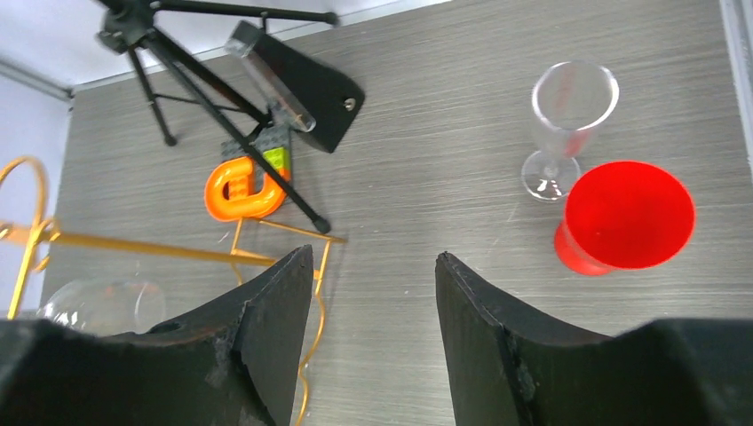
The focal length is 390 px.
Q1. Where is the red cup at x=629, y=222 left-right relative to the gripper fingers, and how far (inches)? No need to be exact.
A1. 8 to the right

